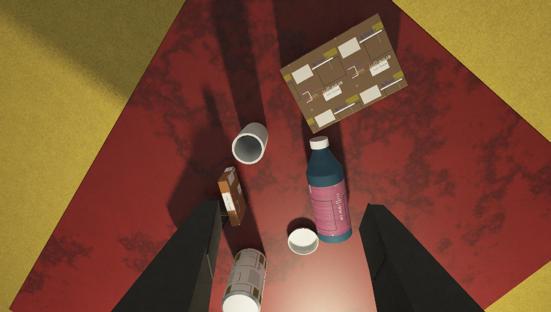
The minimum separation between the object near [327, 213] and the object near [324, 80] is 1.9 cm.
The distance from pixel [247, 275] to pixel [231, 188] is 15.6 cm.
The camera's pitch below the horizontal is 71°.
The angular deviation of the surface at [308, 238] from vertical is 90°.
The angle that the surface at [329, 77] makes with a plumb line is 90°.
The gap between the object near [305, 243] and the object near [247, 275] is 5.6 cm.
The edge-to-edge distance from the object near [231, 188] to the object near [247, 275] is 8.7 cm.
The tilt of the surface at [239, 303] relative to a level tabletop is 0°.
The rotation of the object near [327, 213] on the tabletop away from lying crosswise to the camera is 78°.
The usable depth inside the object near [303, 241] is 0.8 cm.
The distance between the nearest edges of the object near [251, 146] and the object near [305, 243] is 17.4 cm.
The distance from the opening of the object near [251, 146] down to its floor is 8.0 cm.
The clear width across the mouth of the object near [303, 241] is 5.6 cm.
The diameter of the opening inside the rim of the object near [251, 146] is 4.2 cm.
